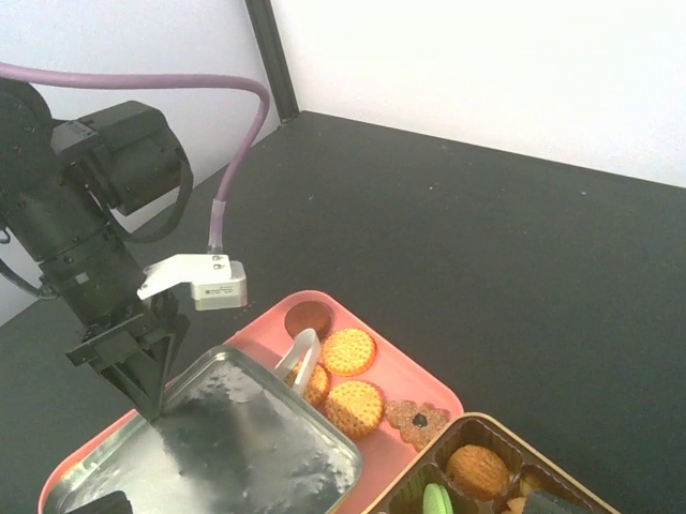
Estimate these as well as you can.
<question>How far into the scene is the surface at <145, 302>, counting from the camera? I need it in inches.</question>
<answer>12.5 in, roughly.</answer>
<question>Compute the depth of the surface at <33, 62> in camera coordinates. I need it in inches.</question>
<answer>Around 21.5 in.</answer>
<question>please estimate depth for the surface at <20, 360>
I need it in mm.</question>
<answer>500 mm from the camera.</answer>
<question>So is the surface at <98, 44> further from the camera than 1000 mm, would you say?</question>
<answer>No.</answer>
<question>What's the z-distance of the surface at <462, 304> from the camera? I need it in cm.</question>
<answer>I'd say 44.9 cm.</answer>
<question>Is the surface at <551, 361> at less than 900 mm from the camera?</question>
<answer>Yes.</answer>
